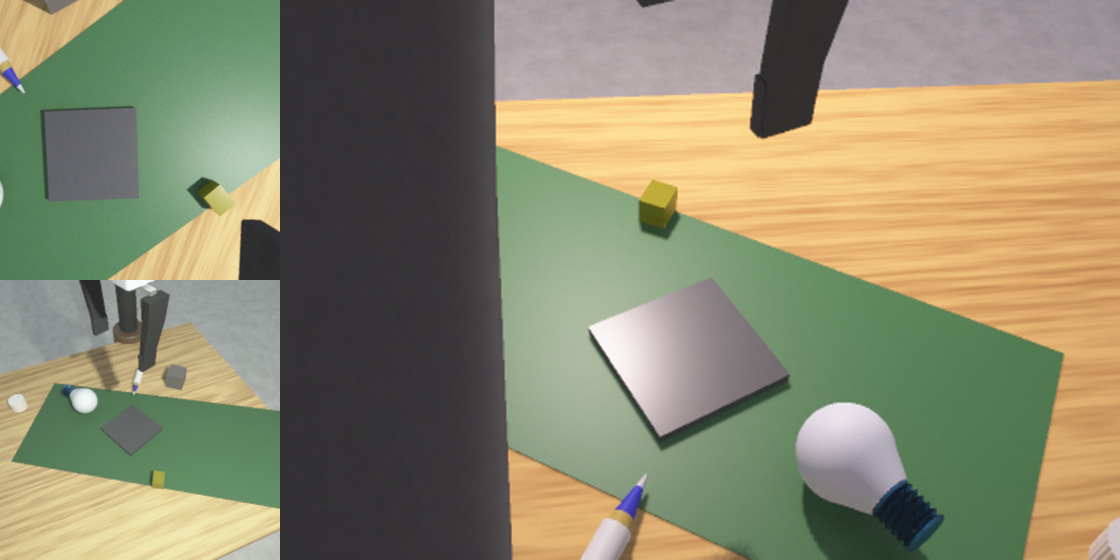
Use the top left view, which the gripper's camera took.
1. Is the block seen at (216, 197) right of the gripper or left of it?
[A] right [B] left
[A] right
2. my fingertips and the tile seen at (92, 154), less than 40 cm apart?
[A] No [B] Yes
[B] Yes
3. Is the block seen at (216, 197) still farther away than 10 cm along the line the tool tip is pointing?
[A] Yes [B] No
[A] Yes
